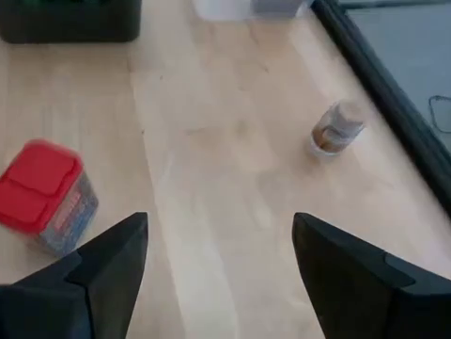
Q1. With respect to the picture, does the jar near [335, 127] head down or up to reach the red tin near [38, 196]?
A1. Down.

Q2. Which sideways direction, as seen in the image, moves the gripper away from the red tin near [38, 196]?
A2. Right.

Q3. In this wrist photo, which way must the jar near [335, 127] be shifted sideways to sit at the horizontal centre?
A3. Left.

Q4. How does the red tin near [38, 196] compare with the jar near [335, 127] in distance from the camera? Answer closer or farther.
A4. Closer.

